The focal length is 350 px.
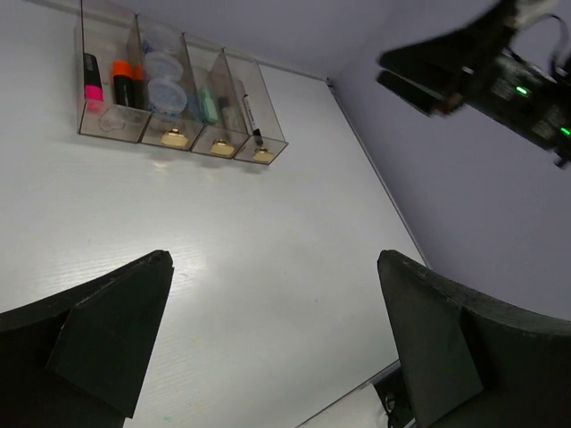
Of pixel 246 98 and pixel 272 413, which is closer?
pixel 272 413

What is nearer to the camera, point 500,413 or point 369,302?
point 500,413

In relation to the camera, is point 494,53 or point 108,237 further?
point 108,237

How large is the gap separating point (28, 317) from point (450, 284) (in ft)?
0.354

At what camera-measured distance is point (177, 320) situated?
0.413 meters

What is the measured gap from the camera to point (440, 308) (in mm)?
91

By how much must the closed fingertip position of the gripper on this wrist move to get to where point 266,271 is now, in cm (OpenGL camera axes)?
(-2.7, -6.3, -37.8)

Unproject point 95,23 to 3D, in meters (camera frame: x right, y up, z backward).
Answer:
(-0.315, 0.319, -0.564)

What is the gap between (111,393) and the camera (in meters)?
0.100

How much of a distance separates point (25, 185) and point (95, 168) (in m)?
0.081

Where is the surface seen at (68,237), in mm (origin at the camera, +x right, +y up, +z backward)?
(-247, -21, -388)

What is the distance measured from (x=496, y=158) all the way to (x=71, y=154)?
0.772m

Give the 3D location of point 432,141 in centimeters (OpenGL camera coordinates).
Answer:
(34.4, 18.6, -82.9)

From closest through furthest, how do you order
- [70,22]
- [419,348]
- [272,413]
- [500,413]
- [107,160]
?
[500,413], [419,348], [272,413], [107,160], [70,22]

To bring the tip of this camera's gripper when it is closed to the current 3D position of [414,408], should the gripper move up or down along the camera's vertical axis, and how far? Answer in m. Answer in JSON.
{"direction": "down", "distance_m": 0.046}

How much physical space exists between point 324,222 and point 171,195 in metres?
0.290

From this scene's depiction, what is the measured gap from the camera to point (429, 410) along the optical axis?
0.100m

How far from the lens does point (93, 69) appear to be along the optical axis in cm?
50.4

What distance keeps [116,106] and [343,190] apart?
0.467 meters

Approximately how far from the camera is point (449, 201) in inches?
31.96

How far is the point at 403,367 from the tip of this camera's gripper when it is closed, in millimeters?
65

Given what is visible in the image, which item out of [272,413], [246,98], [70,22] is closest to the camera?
[272,413]

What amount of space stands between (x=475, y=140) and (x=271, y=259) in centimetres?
53.9

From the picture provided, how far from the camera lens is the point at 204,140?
0.540 metres

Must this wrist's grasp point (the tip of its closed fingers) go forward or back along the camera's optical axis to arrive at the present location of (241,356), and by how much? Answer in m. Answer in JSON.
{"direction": "forward", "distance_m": 0.289}

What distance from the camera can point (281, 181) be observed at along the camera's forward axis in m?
0.650

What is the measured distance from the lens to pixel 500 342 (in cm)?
6.6
